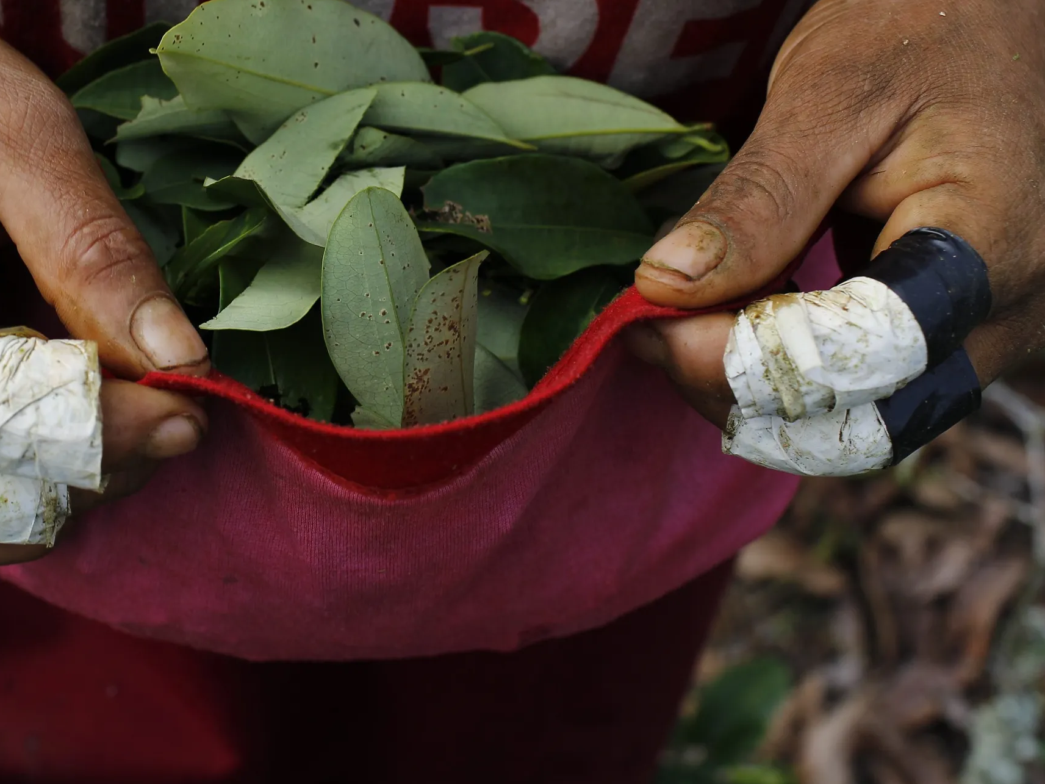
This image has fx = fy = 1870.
Q1. What depth does the camera see the coca plant leaf at (282, 53) at?
A1. That's 474 millimetres.

